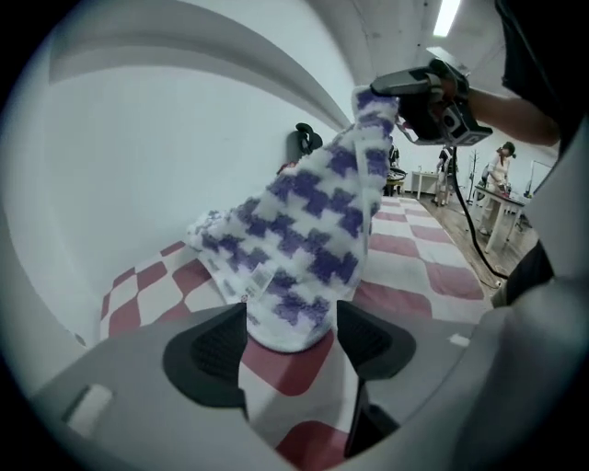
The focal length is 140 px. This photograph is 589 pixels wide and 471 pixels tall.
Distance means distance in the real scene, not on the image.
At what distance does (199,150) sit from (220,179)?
12.4cm

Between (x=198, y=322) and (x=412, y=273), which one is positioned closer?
(x=198, y=322)

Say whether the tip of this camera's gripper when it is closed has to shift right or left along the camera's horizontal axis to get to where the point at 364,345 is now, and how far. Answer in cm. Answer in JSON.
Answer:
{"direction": "right", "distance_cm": 2.7}

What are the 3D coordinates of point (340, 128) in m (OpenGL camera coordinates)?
(0.630, 1.475, -1.605)

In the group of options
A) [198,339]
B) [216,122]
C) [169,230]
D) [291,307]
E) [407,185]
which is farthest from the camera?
[407,185]

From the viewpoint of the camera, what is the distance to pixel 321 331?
0.098 meters

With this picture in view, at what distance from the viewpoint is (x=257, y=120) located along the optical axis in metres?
0.524

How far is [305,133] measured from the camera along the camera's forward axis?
0.776 metres

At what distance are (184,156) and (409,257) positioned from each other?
23.17 inches

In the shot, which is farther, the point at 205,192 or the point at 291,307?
the point at 205,192

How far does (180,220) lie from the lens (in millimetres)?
347

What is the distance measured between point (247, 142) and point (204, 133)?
189 millimetres

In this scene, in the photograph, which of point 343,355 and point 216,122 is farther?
point 216,122

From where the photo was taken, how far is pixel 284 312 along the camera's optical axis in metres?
0.111

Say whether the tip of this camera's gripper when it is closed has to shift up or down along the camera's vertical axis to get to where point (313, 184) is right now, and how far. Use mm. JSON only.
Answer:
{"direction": "up", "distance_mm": 102}

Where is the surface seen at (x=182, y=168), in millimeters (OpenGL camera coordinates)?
(-336, 197, -327)

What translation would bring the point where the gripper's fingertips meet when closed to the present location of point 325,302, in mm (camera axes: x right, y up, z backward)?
(19, -8, -5)

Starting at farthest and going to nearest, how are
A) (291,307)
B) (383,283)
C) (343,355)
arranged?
(383,283) > (291,307) > (343,355)

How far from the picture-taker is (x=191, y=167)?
35.1 centimetres

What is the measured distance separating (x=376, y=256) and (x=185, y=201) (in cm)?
50.0

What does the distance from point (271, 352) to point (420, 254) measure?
0.758ft

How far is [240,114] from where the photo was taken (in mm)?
447

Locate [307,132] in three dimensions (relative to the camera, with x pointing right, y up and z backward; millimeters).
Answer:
(75, 587, -689)

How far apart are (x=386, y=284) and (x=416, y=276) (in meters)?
0.045

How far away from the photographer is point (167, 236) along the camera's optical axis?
316mm

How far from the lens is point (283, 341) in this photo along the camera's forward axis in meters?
0.093

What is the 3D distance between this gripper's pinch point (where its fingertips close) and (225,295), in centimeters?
9.2
